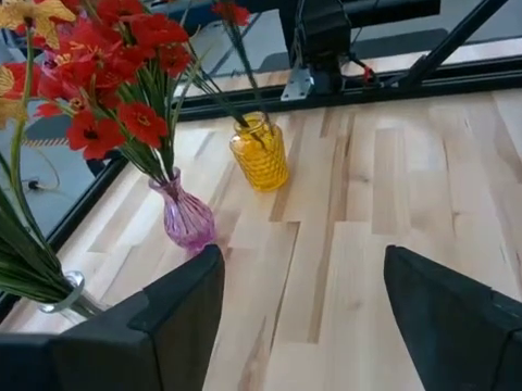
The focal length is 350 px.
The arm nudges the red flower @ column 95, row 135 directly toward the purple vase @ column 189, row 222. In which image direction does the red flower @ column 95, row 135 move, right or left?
right

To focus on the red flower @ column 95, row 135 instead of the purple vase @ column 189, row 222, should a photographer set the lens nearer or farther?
nearer

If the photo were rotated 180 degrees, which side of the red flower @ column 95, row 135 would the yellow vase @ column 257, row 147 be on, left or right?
left

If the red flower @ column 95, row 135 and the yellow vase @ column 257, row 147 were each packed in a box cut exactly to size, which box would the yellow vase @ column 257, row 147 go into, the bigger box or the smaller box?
the bigger box

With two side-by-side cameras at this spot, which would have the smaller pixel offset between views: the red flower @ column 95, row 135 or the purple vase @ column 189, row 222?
the purple vase

